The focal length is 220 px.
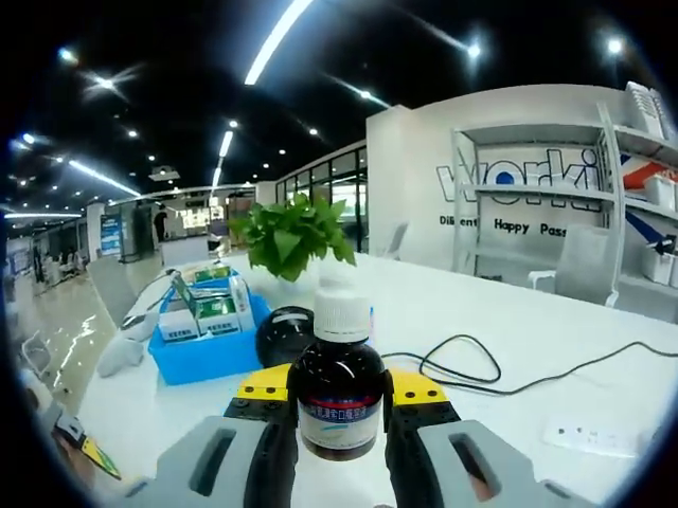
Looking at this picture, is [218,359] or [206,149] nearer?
[218,359]

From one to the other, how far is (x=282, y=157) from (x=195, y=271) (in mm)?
5326

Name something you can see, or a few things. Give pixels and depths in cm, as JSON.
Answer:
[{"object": "medicine bottle", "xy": [339, 394], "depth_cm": 8.3}, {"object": "black scanner", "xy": [284, 334], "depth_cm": 22.0}, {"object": "worktop", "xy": [509, 359], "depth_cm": 28.7}]

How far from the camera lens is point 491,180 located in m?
1.931

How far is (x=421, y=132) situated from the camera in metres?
2.505

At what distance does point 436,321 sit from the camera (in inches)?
18.26

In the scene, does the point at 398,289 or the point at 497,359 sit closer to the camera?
the point at 497,359

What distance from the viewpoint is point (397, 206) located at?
286.5cm

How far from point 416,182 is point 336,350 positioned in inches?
117.60

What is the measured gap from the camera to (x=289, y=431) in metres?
0.061

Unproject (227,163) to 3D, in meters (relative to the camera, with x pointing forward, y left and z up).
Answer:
(4.876, 3.177, 2.574)

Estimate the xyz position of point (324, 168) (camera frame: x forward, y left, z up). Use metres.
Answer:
(5.052, 0.561, 2.223)

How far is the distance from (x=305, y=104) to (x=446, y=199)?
96.93 inches

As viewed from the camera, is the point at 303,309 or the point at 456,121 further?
the point at 456,121

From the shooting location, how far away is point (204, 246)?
3968mm

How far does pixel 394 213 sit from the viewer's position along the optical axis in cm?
293.2

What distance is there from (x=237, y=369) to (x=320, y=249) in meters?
0.394

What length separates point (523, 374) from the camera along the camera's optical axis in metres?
0.240
